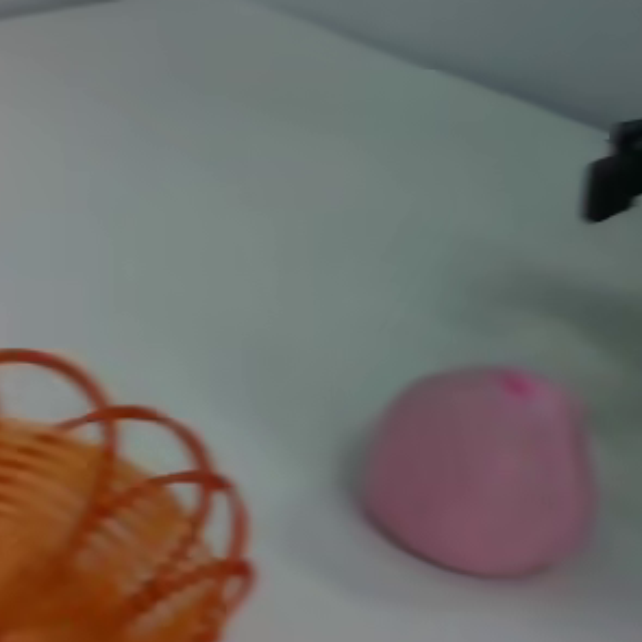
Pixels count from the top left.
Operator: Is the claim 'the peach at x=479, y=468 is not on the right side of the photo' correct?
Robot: no
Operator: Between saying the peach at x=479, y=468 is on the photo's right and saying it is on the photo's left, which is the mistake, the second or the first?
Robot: the second
